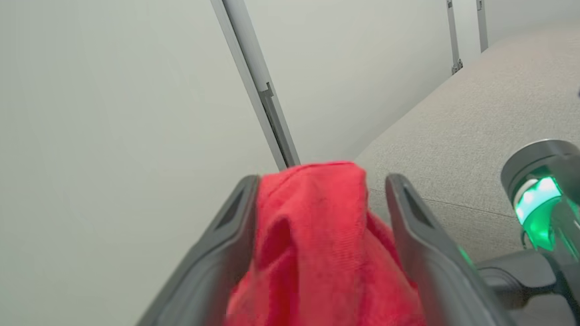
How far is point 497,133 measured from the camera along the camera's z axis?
0.470 m

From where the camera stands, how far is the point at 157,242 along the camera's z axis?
2.107 ft

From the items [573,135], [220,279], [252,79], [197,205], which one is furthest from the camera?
[252,79]

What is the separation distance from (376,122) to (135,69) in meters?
0.742

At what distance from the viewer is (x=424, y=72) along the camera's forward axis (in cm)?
125.1

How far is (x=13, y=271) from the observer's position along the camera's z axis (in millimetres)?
508

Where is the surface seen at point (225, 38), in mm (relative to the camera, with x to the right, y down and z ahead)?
(-131, -258, 692)

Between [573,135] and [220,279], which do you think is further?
[573,135]

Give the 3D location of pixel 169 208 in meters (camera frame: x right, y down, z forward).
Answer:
(-0.227, 0.086, 0.651)

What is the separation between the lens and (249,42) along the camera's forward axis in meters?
0.731

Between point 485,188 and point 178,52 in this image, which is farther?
point 178,52

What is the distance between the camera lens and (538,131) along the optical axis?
1.422 feet

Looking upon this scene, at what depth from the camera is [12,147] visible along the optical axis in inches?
19.46

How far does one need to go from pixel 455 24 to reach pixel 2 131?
4.930ft

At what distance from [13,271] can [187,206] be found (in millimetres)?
269

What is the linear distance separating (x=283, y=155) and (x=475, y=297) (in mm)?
790

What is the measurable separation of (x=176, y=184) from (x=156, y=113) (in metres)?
0.139

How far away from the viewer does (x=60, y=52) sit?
51.9 centimetres

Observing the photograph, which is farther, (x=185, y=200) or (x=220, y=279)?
(x=185, y=200)

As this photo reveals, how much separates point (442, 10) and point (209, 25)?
1.093 m

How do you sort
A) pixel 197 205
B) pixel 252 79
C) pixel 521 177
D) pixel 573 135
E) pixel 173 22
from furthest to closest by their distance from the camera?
1. pixel 252 79
2. pixel 197 205
3. pixel 173 22
4. pixel 573 135
5. pixel 521 177

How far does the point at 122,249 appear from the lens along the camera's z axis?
1.976 ft

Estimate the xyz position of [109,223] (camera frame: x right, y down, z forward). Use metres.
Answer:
(-0.302, 0.102, 0.587)
